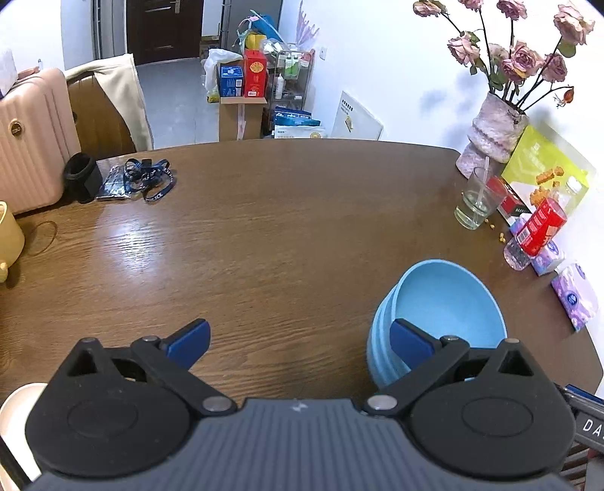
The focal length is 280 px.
In this image, is point <295, 48> over 100 centimeters away from the camera?

yes

Please report the distance between the lens and the lanyard located at <151, 178>.

41.6 centimeters.

Work out which of point <383, 34> and point <347, 272> is closer to the camera.

Point <347, 272>, I think.

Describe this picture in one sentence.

A black gripper with blue pads reaches over a brown wooden table holding stacked blue bowls, a vase of dusty pink flowers, a glass, a red-labelled bottle and other items, with more household things in the background.

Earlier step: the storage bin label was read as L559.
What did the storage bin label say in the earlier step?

L559

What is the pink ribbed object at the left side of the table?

It is a pink suitcase.

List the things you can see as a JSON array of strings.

["brown wooden table", "stacked blue bowls", "vase of pink flowers", "clear glass", "bottle with red label", "yellow-green snack packet", "purple and white packets", "pink suitcase", "dark blue lanyard", "yellow cup or jug", "chair", "cardboard box", "dark door", "black gripper"]

Find the depth of the brown wooden table located at <283, 227>.

Estimated at 41.5 centimeters.

